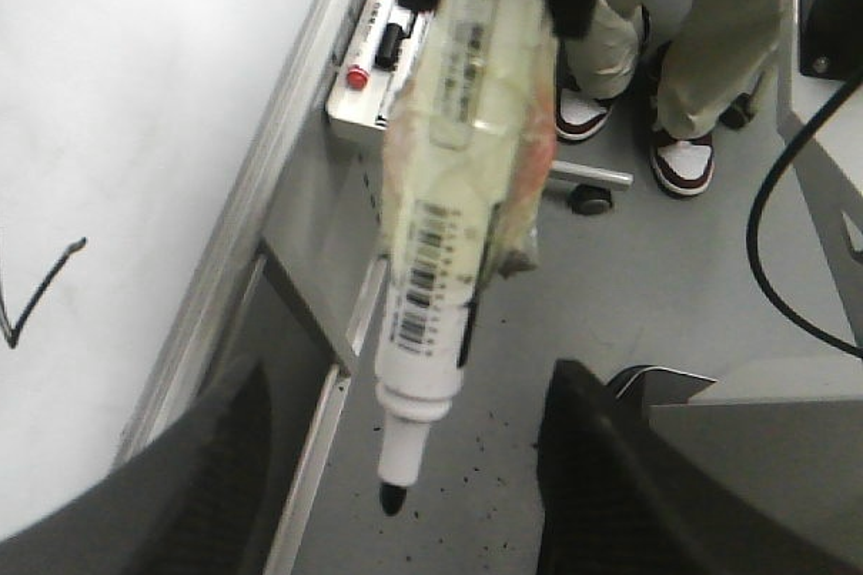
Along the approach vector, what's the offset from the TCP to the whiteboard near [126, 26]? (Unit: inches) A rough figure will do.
7
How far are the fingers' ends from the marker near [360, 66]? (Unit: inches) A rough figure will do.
16
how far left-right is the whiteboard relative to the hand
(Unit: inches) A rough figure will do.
left: 4
